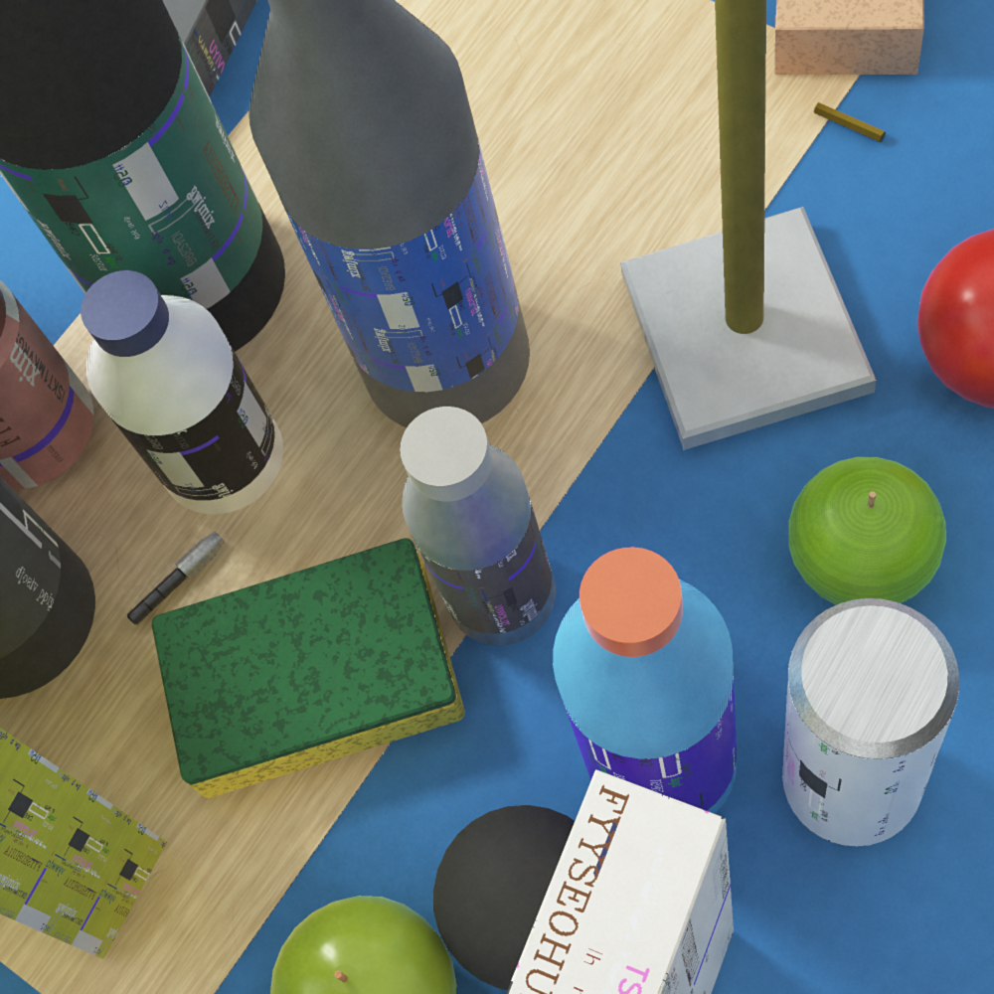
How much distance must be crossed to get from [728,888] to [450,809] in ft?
0.498

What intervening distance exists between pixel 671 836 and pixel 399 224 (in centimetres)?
24.0

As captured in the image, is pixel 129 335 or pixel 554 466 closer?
pixel 129 335

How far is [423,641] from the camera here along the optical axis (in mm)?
661

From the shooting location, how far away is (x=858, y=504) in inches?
24.84

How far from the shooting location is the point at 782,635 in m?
0.672

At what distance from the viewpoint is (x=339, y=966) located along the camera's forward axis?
1.907 feet

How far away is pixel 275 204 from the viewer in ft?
2.602

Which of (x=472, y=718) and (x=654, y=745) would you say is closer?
(x=654, y=745)

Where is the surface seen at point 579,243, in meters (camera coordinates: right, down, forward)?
(0.037, -0.116, 0.760)

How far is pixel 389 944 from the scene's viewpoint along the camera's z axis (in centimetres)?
58.6

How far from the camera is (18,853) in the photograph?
0.563 m

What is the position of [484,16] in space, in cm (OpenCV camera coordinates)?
(-0.6, -23.7, 82.2)

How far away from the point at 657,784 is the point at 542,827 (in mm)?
47

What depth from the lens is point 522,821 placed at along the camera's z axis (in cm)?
59.7

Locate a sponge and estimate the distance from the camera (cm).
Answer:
[305, 669], 66.3 cm

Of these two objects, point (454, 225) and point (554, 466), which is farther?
point (554, 466)

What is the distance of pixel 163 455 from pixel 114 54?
0.165 metres
